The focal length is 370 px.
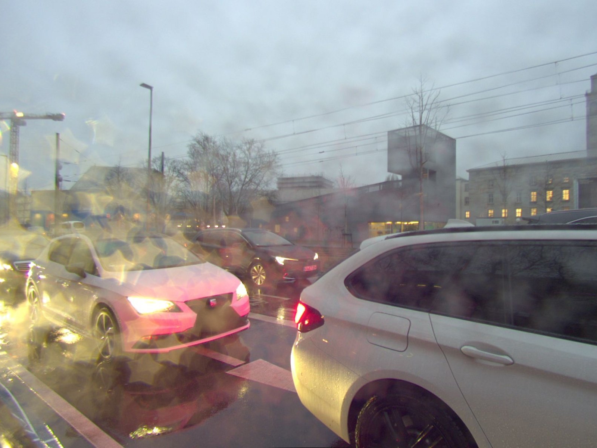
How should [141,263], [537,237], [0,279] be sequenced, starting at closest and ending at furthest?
[537,237], [141,263], [0,279]

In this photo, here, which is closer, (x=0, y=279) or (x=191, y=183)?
(x=0, y=279)

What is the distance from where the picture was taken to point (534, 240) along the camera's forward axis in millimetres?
1770

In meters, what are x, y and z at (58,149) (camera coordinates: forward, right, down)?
(34.69, -21.72, -6.59)

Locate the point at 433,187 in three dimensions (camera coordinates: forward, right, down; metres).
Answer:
(43.63, 16.14, -4.19)

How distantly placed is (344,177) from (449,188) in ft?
86.9

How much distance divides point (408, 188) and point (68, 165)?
34.4 metres

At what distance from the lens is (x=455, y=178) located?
4804 centimetres

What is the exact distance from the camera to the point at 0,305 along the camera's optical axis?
9.08 m

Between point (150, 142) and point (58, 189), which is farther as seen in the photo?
point (58, 189)

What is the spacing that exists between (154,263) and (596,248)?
5.85 metres

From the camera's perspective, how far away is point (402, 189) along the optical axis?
43.4 m

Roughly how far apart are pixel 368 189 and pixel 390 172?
11.6 feet

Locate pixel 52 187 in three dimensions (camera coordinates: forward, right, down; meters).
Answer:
(30.56, -19.53, -2.83)

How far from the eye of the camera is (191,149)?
259ft

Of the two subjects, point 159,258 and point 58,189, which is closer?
point 159,258

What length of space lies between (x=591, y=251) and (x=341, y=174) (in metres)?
24.5

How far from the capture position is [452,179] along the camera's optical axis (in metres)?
47.5

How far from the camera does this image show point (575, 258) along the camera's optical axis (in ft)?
5.38

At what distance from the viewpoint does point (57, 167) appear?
3459 cm

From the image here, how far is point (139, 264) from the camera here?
19.8ft

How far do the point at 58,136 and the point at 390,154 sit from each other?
34359 mm

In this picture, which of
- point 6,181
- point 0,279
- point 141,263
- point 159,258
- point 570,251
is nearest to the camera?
point 570,251
